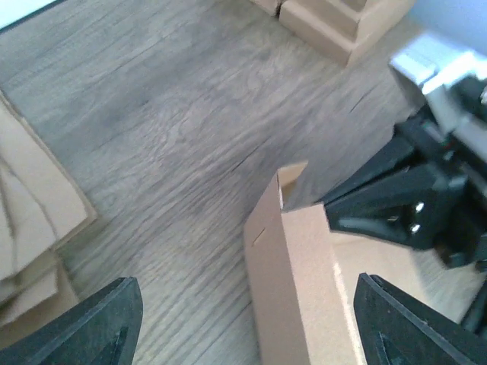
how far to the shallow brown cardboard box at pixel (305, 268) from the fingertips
It's 104 millimeters.
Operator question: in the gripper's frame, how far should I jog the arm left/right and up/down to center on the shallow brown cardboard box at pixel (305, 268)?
It's 37 millimeters to the right and 57 millimeters down in the gripper's frame.
